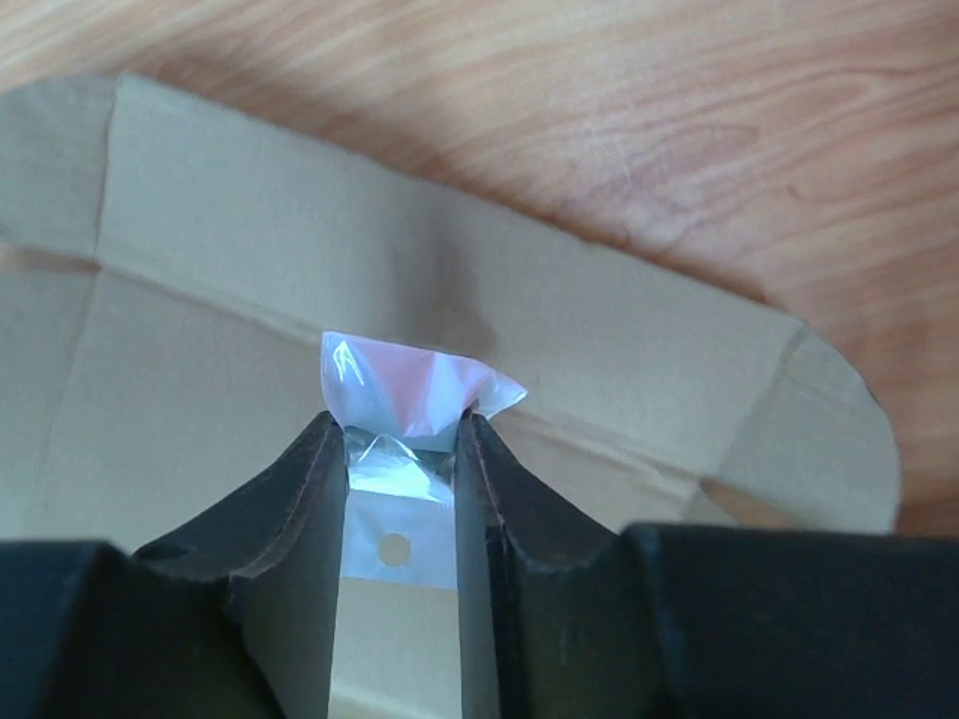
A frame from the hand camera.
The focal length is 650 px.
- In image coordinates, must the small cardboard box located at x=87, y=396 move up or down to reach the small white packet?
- Down.
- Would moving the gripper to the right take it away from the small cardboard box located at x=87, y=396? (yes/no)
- Yes.
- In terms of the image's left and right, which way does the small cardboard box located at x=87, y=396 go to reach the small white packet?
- Right.
